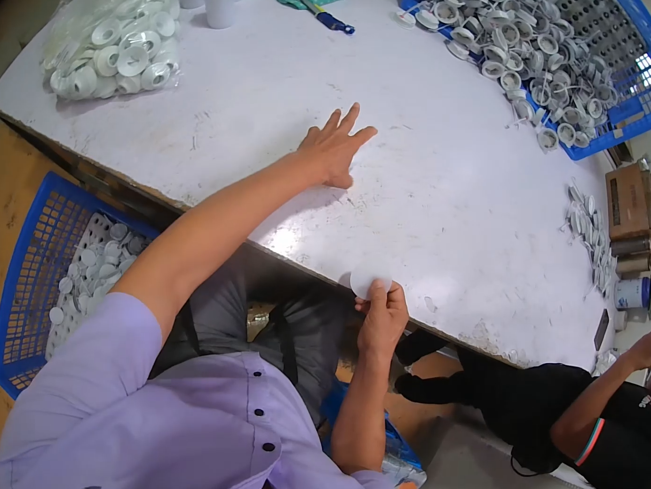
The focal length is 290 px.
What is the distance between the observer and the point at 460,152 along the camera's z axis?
0.572 m

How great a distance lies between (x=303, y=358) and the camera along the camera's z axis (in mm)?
528

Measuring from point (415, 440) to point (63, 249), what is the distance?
2027 mm

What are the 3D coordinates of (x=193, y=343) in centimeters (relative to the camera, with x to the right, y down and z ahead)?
(-22.9, 17.0, 44.2)

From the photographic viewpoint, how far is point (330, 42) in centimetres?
53.4

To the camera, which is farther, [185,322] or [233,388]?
[185,322]

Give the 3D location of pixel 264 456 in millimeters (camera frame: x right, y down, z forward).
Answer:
(-55, 190, 205)

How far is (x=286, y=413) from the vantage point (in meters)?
0.334

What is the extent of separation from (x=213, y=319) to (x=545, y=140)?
1.054m

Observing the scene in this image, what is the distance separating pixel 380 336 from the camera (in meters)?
0.368

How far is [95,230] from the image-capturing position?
94.5cm

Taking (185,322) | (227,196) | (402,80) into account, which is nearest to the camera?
(227,196)

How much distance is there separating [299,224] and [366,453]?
1.208 feet

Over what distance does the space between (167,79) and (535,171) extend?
3.065ft

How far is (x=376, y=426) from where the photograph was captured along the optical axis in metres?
0.359

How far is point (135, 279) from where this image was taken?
20.8cm

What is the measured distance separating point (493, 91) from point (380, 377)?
82.4 centimetres

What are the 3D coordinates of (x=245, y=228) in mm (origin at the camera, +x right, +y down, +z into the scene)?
(-88, -18, 311)

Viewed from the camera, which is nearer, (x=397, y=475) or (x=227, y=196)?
(x=227, y=196)

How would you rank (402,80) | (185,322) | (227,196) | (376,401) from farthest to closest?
(402,80) > (185,322) > (376,401) > (227,196)

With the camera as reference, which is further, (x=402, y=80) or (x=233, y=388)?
(x=402, y=80)

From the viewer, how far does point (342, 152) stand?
1.201ft

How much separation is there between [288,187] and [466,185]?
0.418 meters
